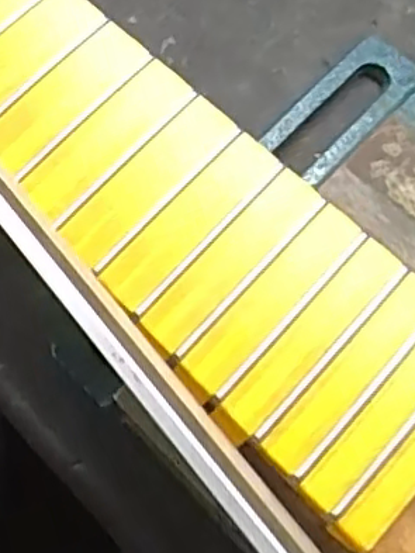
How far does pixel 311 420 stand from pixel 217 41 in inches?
6.72

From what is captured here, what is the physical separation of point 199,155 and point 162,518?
0.125 meters

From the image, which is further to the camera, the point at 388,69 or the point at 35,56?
the point at 388,69

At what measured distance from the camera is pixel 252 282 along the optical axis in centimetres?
23.2

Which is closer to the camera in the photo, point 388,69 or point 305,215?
point 305,215

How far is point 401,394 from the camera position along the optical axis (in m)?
0.229

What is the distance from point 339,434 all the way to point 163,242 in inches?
2.74

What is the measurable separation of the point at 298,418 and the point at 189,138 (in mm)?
86

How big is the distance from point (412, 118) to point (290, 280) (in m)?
0.099

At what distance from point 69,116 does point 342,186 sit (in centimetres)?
9.1

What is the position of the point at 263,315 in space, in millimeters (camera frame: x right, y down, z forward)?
(15, 10, 231)

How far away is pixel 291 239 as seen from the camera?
23.6 cm

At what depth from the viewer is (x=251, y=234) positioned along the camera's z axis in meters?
0.236

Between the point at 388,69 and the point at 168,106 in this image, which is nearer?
the point at 168,106

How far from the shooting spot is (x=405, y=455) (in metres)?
0.225

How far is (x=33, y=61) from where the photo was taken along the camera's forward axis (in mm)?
241

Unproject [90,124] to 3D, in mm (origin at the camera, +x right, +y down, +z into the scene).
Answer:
(-36, -47, 238)

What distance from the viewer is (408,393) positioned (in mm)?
229

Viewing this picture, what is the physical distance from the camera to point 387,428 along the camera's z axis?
0.745 feet

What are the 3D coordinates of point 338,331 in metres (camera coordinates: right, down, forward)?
(0.036, 0.014, 0.232)

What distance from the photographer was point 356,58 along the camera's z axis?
1.051 ft
